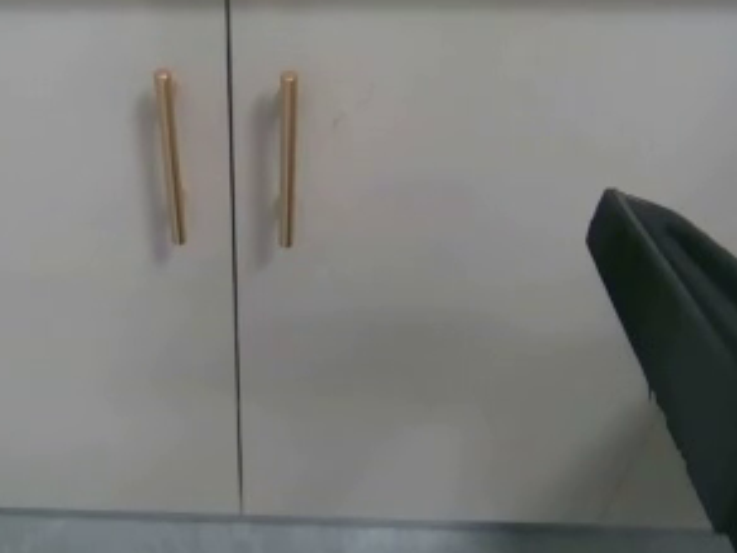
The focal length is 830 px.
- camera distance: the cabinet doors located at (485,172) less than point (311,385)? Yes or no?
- Yes
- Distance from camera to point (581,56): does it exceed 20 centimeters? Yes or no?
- Yes
